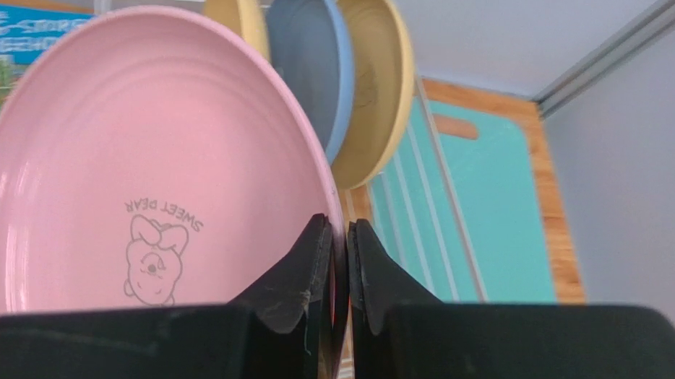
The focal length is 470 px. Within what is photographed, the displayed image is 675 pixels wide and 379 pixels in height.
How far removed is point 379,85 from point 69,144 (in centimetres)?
27.9

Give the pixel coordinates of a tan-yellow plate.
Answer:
[233,3]

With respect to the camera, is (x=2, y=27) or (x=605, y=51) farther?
(x=605, y=51)

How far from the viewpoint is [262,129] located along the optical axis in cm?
16.6

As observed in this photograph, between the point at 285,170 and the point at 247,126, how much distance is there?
0.079 feet

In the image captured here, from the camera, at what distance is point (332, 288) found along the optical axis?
0.362 feet

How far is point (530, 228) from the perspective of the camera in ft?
2.034

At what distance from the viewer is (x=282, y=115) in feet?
0.513

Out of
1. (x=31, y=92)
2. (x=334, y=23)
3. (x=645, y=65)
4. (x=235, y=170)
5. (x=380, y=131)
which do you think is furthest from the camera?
(x=645, y=65)

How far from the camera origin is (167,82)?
18.5cm

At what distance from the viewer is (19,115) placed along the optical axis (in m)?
0.200

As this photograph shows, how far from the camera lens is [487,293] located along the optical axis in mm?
556

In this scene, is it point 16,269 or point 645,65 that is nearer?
point 16,269

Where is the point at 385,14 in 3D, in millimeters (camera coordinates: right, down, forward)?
(43, -156, 410)

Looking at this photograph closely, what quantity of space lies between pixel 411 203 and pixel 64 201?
1.335 feet

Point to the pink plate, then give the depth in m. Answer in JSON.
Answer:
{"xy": [136, 165], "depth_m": 0.196}

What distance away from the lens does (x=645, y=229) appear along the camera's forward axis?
22.91 inches

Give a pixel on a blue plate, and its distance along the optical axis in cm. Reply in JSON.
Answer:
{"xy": [315, 57], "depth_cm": 39.7}

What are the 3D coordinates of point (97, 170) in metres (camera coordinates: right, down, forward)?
(-0.105, -0.009, 0.204)

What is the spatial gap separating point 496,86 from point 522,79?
4.0cm
